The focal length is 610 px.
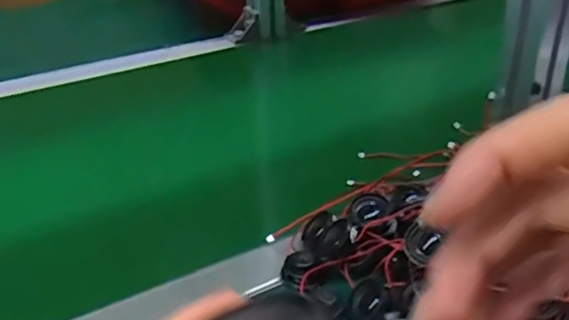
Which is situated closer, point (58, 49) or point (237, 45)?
point (237, 45)

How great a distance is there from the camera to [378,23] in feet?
3.355

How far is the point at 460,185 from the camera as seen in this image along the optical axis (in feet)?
0.437

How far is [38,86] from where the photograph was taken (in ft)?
2.412

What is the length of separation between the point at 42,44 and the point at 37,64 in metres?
0.038

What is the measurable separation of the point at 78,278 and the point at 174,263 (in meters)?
0.181

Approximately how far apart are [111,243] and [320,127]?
452mm

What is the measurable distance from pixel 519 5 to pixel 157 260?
850 mm

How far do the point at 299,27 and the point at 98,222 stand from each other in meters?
0.530

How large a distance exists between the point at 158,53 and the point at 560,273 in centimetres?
74.7

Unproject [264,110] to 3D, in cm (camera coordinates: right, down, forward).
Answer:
(-3.1, -7.8, 96.7)

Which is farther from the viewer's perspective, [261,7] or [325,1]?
[325,1]

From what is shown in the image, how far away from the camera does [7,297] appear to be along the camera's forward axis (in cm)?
111.7

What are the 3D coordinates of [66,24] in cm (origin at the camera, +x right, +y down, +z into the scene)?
(-37.9, -23.6, 105.4)

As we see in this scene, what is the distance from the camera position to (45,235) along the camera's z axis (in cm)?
110.7

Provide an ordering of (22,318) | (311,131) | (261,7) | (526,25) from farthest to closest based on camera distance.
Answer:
(22,318), (311,131), (261,7), (526,25)

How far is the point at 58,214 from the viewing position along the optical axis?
1099mm

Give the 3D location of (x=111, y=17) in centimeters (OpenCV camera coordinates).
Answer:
(-30.2, -24.9, 106.1)

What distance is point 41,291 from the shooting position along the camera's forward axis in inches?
44.76

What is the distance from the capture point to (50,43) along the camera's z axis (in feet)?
3.479

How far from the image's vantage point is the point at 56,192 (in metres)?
1.081

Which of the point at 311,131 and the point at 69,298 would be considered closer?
the point at 311,131

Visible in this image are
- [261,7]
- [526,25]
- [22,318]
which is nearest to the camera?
[526,25]
